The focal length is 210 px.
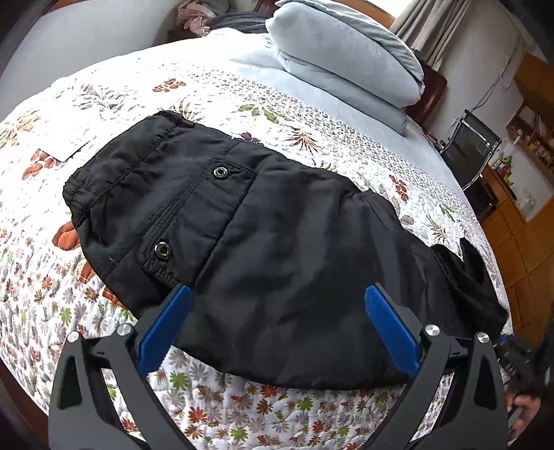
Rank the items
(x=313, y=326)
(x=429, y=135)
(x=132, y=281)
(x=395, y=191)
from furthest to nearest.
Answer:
(x=429, y=135) > (x=395, y=191) > (x=313, y=326) > (x=132, y=281)

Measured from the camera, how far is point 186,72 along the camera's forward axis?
41.5cm

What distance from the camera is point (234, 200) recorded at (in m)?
0.166

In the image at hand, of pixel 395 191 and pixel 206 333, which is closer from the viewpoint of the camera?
pixel 206 333

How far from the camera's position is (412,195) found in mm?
483

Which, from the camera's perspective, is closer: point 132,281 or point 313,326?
point 132,281

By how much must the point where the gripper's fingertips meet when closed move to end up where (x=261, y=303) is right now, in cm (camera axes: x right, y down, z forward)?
(-1.1, 1.6, 0.8)

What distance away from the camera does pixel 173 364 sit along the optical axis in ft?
0.374

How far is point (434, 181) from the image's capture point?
634mm

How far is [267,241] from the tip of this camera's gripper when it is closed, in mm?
40

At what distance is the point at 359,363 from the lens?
13.6 cm

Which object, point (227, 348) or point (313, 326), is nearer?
point (227, 348)

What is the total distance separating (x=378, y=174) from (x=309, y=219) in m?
0.379

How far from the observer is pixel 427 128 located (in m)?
1.586

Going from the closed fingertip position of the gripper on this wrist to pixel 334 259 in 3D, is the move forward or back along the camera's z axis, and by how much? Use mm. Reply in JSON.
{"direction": "forward", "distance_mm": 45}

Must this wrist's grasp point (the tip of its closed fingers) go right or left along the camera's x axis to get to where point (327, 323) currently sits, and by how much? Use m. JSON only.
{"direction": "right", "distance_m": 0.037}

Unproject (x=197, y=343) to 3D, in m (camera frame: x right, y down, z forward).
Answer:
(-0.050, 0.072, 0.112)

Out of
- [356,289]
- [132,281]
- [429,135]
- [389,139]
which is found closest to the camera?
[132,281]

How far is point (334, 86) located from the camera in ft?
2.369

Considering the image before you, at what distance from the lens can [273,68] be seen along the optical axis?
0.714 meters

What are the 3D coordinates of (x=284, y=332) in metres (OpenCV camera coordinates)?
(0.004, 0.072, 0.134)

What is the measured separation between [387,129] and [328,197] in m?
0.825

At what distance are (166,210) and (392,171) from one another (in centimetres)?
58.1

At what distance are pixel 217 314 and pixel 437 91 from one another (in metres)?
2.288

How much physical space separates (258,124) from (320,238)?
29.3 cm

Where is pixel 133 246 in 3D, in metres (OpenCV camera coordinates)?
(-0.092, 0.012, 0.112)

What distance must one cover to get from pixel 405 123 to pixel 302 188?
94.1cm
